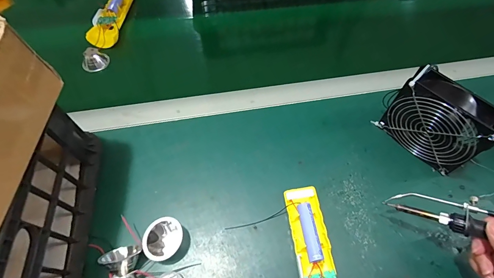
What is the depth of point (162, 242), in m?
0.318
